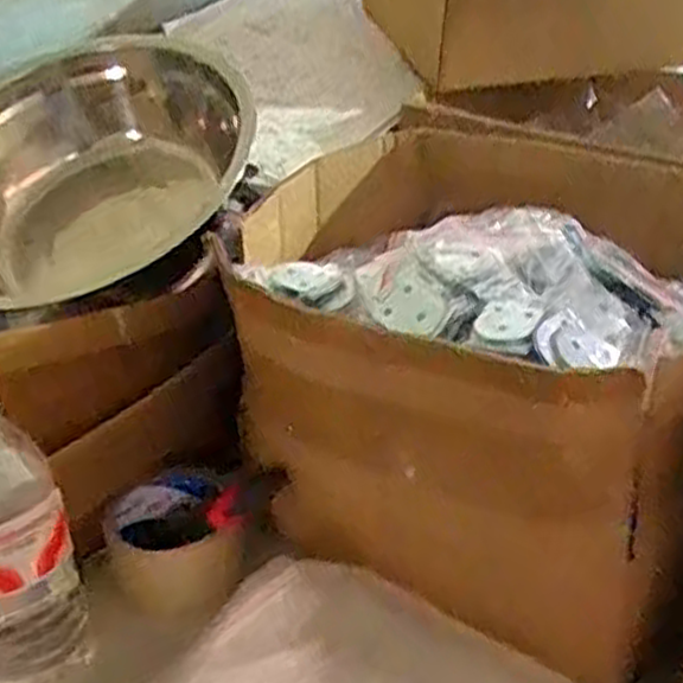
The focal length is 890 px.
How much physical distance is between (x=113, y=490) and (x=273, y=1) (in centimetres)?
55.9

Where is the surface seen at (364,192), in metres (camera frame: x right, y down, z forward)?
(0.018, -0.116, 0.700)

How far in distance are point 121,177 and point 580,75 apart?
16.82 inches

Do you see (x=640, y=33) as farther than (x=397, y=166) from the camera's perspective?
Yes

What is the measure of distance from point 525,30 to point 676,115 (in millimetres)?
161

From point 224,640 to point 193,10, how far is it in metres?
0.66

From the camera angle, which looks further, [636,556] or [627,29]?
[627,29]

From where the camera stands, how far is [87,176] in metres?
0.72

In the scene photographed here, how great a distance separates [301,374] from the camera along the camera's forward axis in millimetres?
516

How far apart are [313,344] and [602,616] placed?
21.8 cm

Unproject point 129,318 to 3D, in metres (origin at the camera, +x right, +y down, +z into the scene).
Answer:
(-0.135, -0.015, 0.583)

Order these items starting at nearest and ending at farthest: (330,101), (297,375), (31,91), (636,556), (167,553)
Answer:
(636,556) → (297,375) → (167,553) → (31,91) → (330,101)

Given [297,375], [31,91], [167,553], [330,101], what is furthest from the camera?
[330,101]

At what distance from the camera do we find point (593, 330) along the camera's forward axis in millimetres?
471

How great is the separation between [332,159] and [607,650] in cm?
38.5

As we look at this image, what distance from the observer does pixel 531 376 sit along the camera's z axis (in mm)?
424

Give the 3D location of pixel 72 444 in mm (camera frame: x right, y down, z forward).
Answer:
(-172, 66, 583)

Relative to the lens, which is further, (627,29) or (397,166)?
(627,29)

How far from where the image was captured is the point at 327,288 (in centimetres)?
53.9

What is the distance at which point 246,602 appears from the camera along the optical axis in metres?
0.53

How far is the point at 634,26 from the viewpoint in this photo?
2.636ft

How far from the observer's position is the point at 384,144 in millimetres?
694

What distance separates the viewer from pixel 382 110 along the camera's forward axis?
2.591 feet
